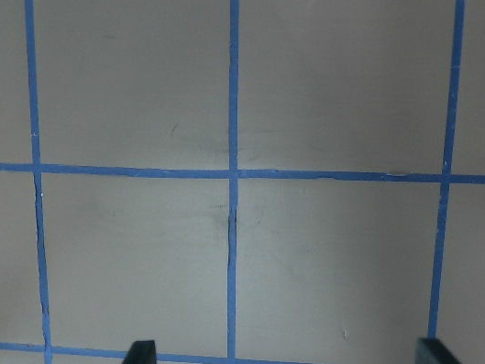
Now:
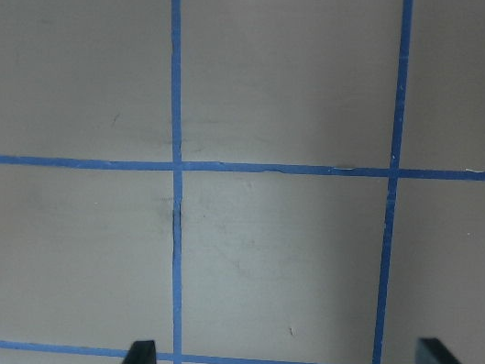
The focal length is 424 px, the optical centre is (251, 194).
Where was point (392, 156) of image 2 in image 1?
[444, 162]
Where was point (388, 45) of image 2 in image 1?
[440, 55]
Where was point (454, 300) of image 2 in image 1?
out of view
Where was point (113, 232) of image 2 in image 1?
[169, 239]
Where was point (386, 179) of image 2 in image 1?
[438, 184]
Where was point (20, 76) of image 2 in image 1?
[82, 89]
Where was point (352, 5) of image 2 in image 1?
[405, 17]
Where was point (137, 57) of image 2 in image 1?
[195, 69]
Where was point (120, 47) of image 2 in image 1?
[179, 60]
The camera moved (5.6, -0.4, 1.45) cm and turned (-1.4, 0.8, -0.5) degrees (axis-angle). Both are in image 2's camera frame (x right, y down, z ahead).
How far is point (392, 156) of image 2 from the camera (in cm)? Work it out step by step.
In image 1: (444, 162)
Lens distortion: small
Corrected for the turn = (444, 162) rotated by (1.4, -0.8, 0.5) degrees = (438, 153)
Parallax in x = 438 - 392 = 46 px
Pixels from centre = 438 - 251 = 187 px
Depth = (focal length · move right - pixels from centre · move ahead) / parallax = (424 · 5.6 - 187 · 1.45) / 46 = (2374.4 - 271.15) / 46 = 2103.25 / 46 = 45.7 cm
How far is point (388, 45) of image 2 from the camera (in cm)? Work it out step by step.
In image 1: (440, 55)
Lens distortion: small
Corrected for the turn = (440, 55) rotated by (1.4, -0.8, 0.5) degrees = (436, 46)
Parallax in x = 436 - 388 = 48 px
Pixels from centre = 436 - 251 = 185 px
Depth = (focal length · move right - pixels from centre · move ahead) / parallax = (424 · 5.6 - 185 · 1.45) / 48 = (2374.4 - 268.25) / 48 = 2106.15 / 48 = 43.9 cm
